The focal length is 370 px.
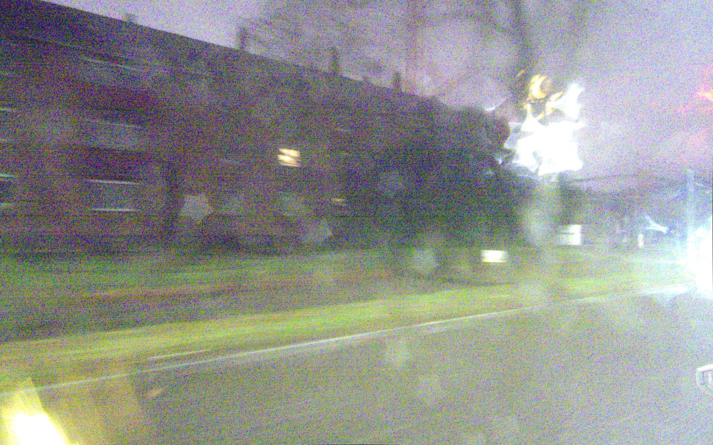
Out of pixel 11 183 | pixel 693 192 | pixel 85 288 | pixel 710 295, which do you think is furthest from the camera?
pixel 11 183

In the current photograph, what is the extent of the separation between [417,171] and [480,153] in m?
3.43

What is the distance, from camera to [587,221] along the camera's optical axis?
38.9 metres

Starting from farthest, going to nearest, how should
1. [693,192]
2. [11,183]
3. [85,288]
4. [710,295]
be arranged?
1. [11,183]
2. [693,192]
3. [710,295]
4. [85,288]

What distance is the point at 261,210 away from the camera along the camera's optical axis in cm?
2159

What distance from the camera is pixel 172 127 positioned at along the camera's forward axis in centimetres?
1917

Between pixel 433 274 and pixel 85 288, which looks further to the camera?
pixel 433 274

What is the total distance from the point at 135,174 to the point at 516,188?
18.0 m

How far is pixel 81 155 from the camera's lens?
16308mm

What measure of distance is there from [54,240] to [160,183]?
5.06 meters

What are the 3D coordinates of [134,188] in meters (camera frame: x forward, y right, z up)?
(18.33, -11.24, 1.77)

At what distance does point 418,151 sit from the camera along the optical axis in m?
15.2

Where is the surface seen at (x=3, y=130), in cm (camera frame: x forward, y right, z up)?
(1584, -1540, 396)

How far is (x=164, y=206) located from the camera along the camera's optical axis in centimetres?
1894

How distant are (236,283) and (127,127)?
1474cm

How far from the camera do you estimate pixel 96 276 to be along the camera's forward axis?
712 cm

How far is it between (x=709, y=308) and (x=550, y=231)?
306 centimetres

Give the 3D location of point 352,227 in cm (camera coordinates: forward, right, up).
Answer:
(1629, -28, -10)

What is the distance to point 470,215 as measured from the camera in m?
14.1

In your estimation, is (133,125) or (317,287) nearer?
(317,287)

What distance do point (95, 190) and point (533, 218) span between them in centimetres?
1912

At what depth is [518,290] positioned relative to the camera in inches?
301
